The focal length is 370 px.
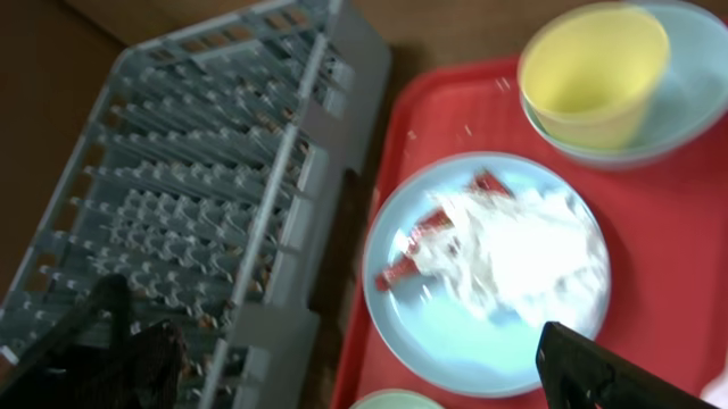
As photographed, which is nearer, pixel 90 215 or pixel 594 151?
pixel 594 151

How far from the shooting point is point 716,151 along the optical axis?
0.245 meters

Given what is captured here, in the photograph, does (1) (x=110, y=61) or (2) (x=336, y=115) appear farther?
(1) (x=110, y=61)

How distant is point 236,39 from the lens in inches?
19.82

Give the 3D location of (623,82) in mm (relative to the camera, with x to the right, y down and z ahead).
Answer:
(167, -77, 232)

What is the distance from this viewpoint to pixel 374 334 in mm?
328

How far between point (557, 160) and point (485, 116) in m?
0.079

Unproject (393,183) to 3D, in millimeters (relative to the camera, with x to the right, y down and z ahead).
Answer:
(32, -20, 367)

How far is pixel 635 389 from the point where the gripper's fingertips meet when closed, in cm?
5.7

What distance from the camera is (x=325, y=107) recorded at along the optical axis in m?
0.358

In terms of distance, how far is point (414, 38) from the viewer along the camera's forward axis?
0.423 m

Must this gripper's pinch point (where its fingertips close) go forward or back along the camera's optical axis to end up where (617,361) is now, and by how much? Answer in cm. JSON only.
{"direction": "back", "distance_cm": 2.5}

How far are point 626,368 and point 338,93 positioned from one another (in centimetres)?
33.6

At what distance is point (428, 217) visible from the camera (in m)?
0.321

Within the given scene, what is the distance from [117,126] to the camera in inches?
23.06

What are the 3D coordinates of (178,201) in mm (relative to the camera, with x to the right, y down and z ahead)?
(-259, -3, 522)

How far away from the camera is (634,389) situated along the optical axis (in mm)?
63

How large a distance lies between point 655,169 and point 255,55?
1.509 feet

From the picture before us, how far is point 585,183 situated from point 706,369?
13.4 cm

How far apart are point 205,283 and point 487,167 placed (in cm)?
34.3

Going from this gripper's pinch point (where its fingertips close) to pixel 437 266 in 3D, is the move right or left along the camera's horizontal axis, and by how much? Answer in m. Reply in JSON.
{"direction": "right", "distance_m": 0.060}

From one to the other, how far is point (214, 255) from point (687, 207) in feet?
1.425

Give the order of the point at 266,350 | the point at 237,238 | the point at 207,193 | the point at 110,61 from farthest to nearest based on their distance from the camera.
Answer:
1. the point at 110,61
2. the point at 207,193
3. the point at 237,238
4. the point at 266,350

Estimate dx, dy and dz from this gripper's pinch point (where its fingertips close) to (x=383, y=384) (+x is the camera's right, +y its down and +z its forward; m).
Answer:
(0.020, 0.118, 0.215)

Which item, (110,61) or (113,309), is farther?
(110,61)

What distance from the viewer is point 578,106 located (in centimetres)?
26.6

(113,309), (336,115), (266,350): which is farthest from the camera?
(336,115)
